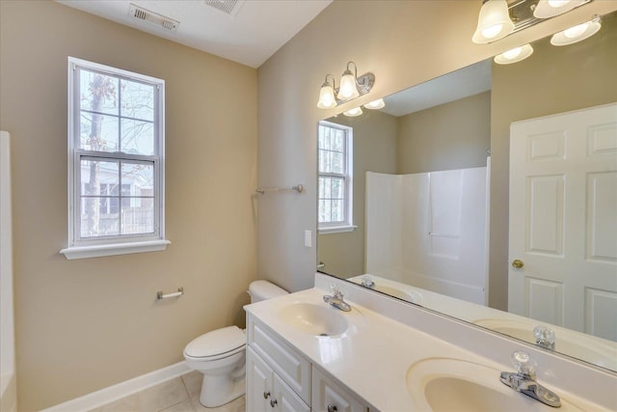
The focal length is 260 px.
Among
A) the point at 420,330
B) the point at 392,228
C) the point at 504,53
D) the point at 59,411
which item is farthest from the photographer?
the point at 59,411

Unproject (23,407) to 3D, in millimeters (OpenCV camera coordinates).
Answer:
(-1701, 1203, 1531)

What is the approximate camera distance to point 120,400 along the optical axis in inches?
70.2

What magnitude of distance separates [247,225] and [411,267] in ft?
5.16

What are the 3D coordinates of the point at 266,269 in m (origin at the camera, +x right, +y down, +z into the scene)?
(-0.38, 0.57, 2.31)

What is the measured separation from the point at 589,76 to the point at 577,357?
0.83m

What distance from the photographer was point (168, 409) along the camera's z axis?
5.62 ft

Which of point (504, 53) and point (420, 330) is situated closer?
point (504, 53)

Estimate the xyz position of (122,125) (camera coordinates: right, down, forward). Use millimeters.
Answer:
(-1340, -578, 1852)

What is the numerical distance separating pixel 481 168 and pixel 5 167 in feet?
7.95

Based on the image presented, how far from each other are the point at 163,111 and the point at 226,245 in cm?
118

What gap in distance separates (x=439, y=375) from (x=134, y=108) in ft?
7.81

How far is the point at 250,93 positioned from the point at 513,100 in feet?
6.73

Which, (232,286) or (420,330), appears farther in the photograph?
(232,286)

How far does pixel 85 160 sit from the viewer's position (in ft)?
5.65

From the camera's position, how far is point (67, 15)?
5.32 feet

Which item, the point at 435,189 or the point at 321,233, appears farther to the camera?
the point at 321,233

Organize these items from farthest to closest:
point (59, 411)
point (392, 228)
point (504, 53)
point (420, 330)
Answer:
point (59, 411)
point (392, 228)
point (420, 330)
point (504, 53)

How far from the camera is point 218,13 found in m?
1.69

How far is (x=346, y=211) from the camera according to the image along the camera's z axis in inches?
63.9

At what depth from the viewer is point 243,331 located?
6.60ft

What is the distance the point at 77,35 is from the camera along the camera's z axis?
5.42ft

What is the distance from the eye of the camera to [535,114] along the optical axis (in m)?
0.86
